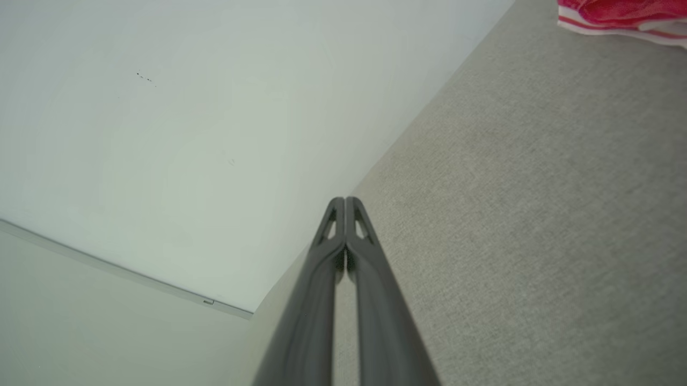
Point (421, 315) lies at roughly 8.5 inches from the camera.
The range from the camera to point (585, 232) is 5.8 inches.
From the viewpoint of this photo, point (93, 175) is 30.2 inches away.
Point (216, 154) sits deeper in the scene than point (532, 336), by 22.0 inches.
